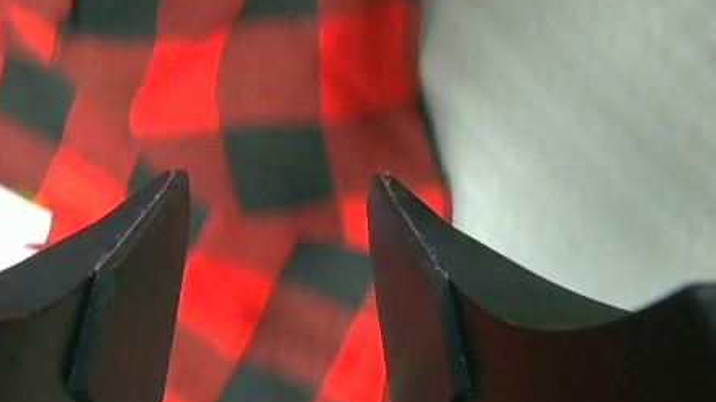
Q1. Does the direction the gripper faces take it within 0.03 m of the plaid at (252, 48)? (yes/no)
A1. no

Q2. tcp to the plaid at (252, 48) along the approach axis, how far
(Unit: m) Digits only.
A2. 0.09

